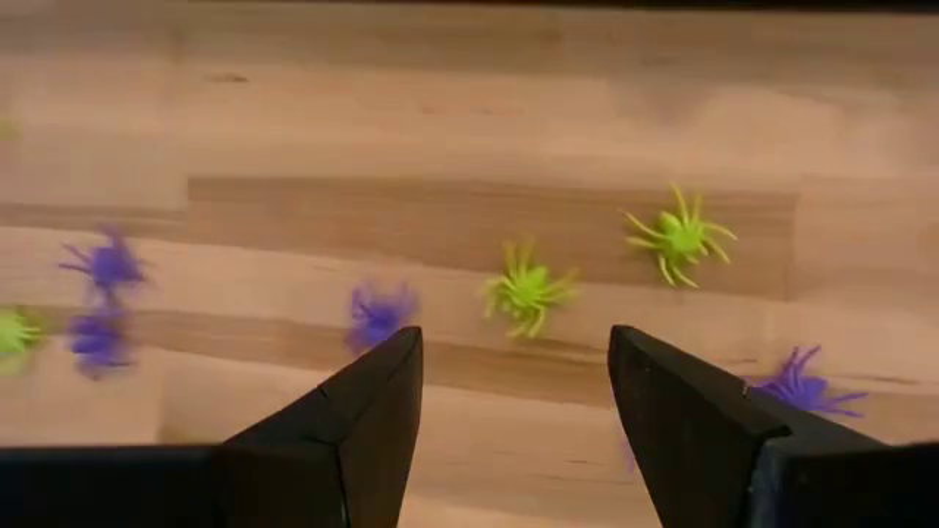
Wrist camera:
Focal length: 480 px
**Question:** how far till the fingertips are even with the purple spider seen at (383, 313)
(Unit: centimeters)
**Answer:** 6.4cm

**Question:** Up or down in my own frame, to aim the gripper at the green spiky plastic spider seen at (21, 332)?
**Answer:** down

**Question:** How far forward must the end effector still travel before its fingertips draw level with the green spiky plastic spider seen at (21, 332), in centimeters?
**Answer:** 7.8cm

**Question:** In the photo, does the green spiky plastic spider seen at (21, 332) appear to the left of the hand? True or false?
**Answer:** true

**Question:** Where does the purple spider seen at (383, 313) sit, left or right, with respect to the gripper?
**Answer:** left

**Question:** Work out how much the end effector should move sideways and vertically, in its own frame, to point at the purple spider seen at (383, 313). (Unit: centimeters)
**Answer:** 4.6cm left, then 2.4cm down

